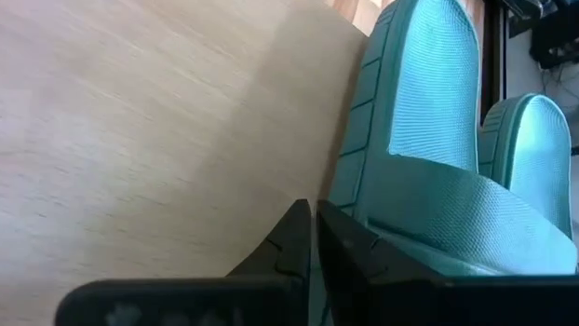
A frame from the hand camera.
1. What's the spatial distance between the surface at <182, 20> and the surface at <51, 228>?
3.7 in
2. Is the surface at <65, 32> nearer to the point the photo was taken from than the surface at <182, 20>?
yep
3. Please determine how far apart the surface at <82, 122> and the surface at <130, 221> are.
1.5 in
4. how far the surface at <403, 210> from the surface at <57, 58>
5.2 in
5. If I'm looking through this camera, how far away is the surface at <130, 221>?
4.2 in
